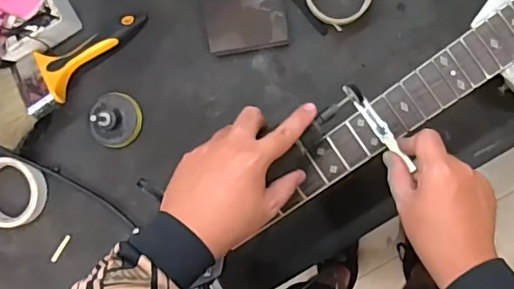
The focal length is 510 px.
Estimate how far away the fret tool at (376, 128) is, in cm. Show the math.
Edge pixels: (348, 85), (412, 172)
Actual span across the line of sight ≈ 11.5 cm
Span in the image = sqrt((412 - 348)^2 + (172 - 85)^2) = 108 px
Depth = focal length * actual span / span in the image = 510 * 11.5 / 108 = 54.3 cm
